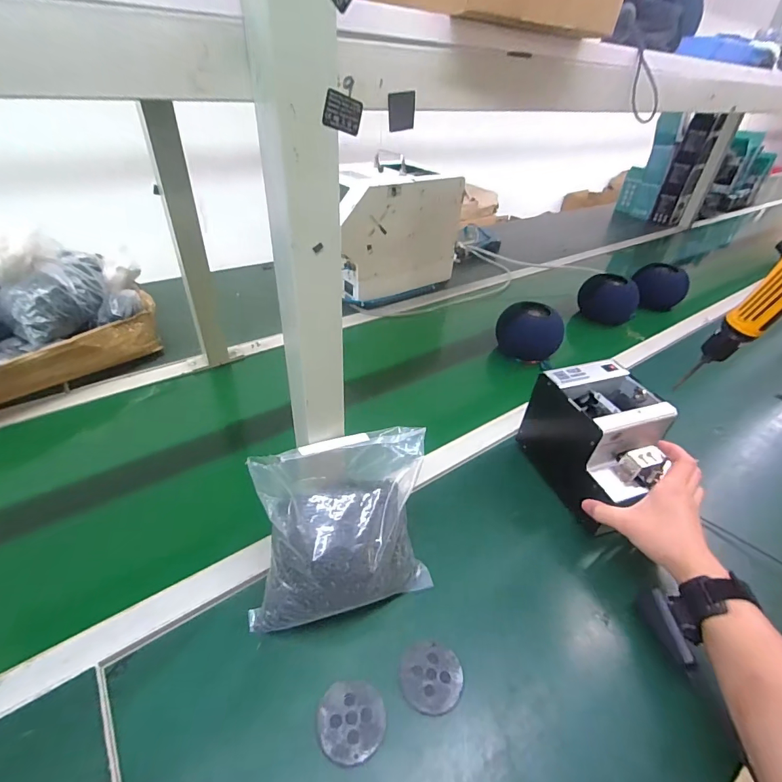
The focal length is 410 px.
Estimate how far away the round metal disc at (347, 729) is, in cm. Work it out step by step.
Edges: (351, 681), (351, 766)
Physical size ≈ 7.7 cm
Apparent size = 766 - 681 = 85 px
Distance = focal length · physical size / apparent size = 410 · 7.7 / 85 = 37.1 cm
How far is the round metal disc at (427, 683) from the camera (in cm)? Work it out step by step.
Edges: (432, 642), (432, 716)
Physical size ≈ 7.4 cm
Apparent size = 716 - 642 = 74 px
Distance = focal length · physical size / apparent size = 410 · 7.4 / 74 = 41.0 cm
